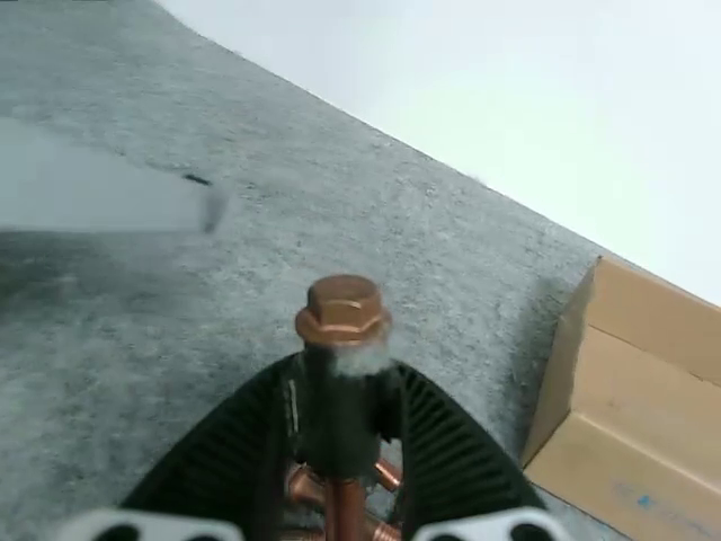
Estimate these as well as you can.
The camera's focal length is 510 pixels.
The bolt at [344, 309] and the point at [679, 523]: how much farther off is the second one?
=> 0.107 m
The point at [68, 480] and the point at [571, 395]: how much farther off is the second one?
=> 0.032 m
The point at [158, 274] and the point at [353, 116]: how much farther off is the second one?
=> 0.245 m
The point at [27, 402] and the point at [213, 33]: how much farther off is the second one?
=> 0.378 m
